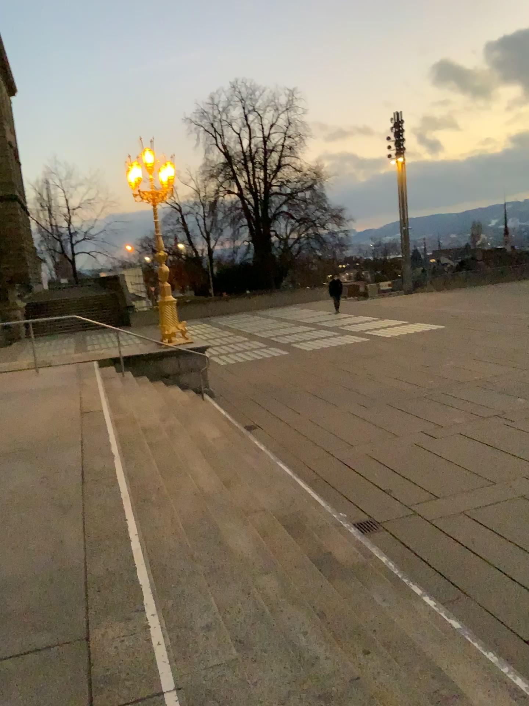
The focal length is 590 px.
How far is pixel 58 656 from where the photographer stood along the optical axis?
8.42 ft

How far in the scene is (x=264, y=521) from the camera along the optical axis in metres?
4.89

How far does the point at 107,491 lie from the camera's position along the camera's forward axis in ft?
14.5

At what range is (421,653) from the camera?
343 centimetres

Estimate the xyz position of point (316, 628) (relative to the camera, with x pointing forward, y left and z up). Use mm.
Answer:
(3367, -308, -1627)

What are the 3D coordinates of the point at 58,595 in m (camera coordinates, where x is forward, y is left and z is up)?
(3.06, 1.07, -1.31)

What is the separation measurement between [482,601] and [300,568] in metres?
1.46

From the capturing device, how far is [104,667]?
2.47 m

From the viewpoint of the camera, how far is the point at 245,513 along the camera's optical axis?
193 inches

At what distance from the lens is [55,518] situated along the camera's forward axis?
159 inches

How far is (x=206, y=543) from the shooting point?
158 inches

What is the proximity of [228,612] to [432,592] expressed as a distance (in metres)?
2.03

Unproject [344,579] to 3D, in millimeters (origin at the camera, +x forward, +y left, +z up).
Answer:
(4293, -594, -1711)

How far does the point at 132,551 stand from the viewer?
3.52 metres
